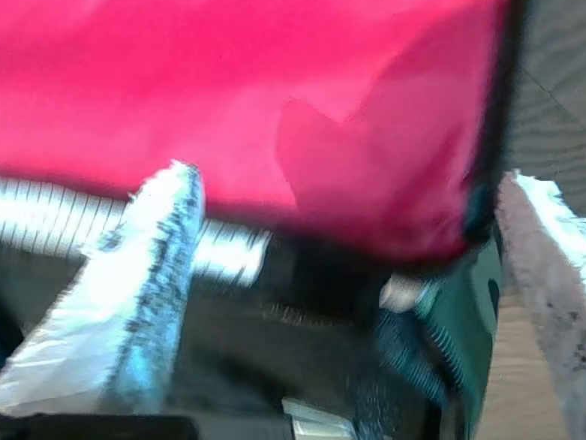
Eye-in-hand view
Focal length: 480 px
3D dist pixel [511, 353] to pixel [539, 23]: 9.6 in
farther from lens, pixel [527, 165] or pixel [501, 387]: pixel [501, 387]
pixel [545, 160] camera distance: 10.6 in
pixel [545, 170] depth (from camera): 10.7 in
estimated depth of pixel [569, 166]: 10.5 in
camera range to pixel [539, 23]: 9.1 in
